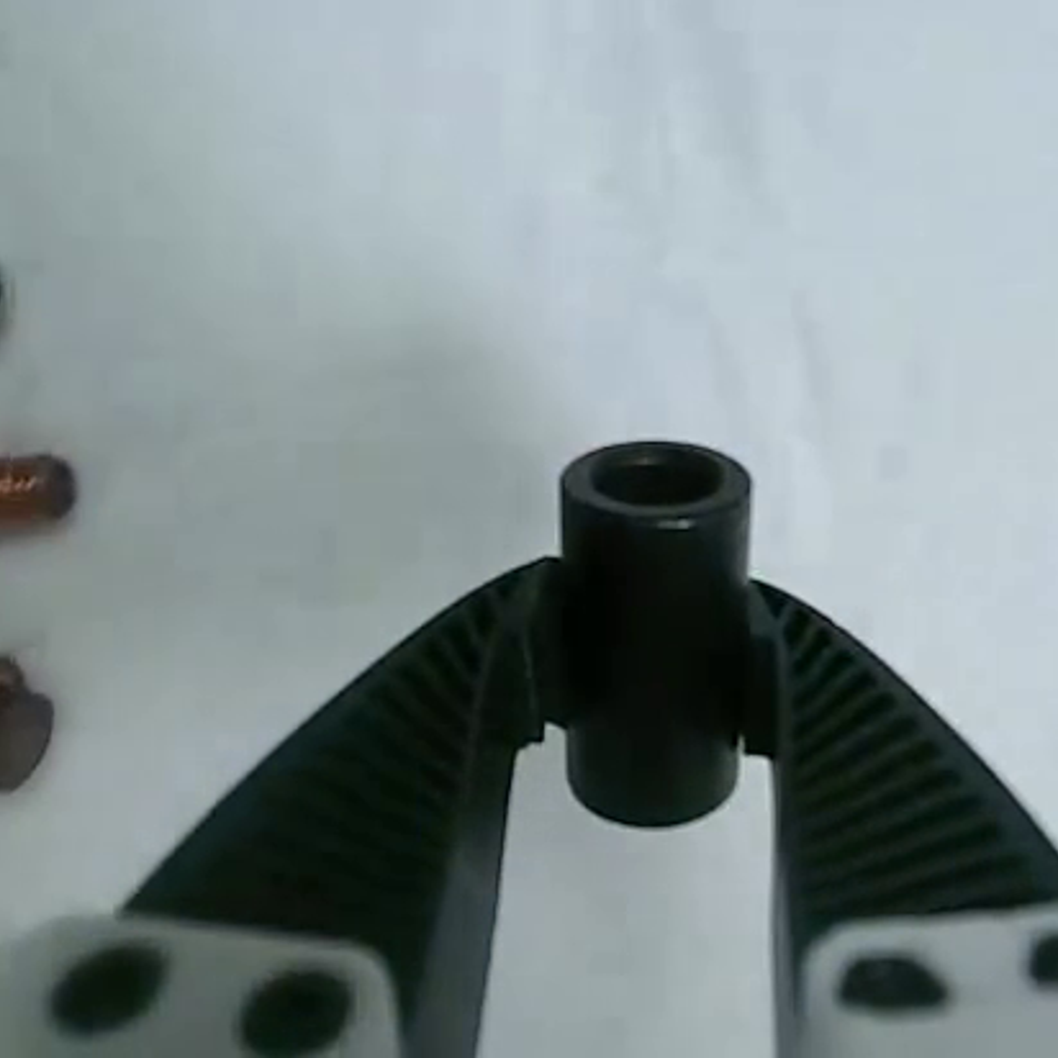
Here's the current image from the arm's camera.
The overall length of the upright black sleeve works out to 44 millimeters.
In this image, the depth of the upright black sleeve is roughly 121 millimeters.
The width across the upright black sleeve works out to 24 millimeters.
